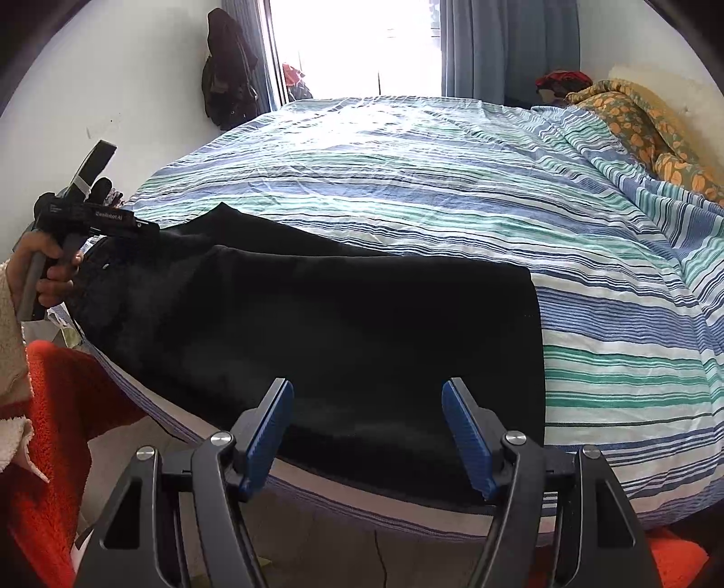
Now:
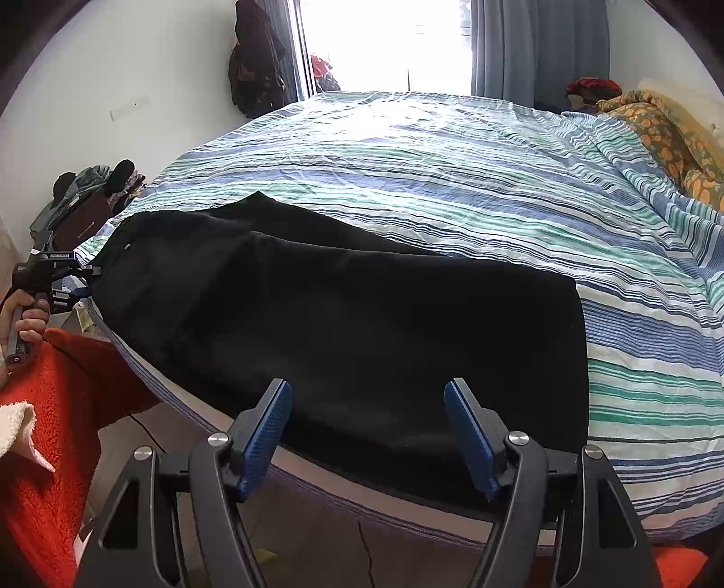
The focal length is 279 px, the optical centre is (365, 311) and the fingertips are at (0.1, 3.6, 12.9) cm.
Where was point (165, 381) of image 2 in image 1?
[147, 392]
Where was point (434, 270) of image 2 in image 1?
[390, 270]
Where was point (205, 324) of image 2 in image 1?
[181, 334]
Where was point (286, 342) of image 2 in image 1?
[253, 346]
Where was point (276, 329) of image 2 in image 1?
[245, 334]
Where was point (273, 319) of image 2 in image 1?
[242, 325]
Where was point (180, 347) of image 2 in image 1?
[159, 357]
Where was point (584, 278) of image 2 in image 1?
[543, 267]
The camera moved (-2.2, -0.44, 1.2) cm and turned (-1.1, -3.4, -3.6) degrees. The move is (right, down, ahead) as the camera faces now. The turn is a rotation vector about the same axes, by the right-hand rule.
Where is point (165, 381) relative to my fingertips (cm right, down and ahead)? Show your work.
In image 1: (147, 392)
Lens distortion: too large to triangulate
Estimated depth ≈ 19.5 cm
Right of the camera ≈ -17.8 cm
Down from the camera ≈ 6.3 cm
From the fingertips = (right, down, depth) − fingertips = (-17.8, 6.3, 19.5) − (0.1, 3.6, 12.9) = (-17.9, 2.7, 6.6) cm
If I closed now, would that point be between the fingertips? no
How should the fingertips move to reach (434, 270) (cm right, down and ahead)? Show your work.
In image 1: (390, 270)
Lens distortion: too large to triangulate
Estimated depth ≈ 18.2 cm
Right of the camera = (x − centre x) × depth / focal length = (434 − 365) × 18.2 / 279 = 4.5 cm
Down from the camera = (y − centre y) × depth / focal length = (270 − 311) × 18.2 / 279 = -2.7 cm
From the fingertips = (right, down, depth) − fingertips = (4.5, -2.7, 18.2) − (0.1, 3.6, 12.9) = (4.4, -6.3, 5.3) cm
If I closed now, would that point be between the fingertips? no
